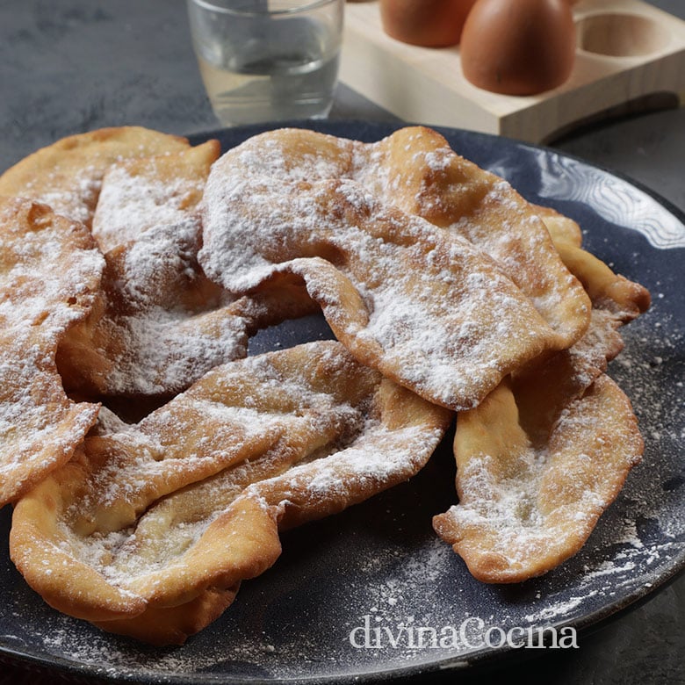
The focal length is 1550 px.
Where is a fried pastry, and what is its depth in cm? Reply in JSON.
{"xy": [213, 488], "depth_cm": 43.2}
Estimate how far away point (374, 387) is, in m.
0.459
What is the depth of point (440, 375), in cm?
43.9
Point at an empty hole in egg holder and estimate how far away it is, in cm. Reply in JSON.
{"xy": [621, 34], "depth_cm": 68.7}
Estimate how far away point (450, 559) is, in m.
0.436
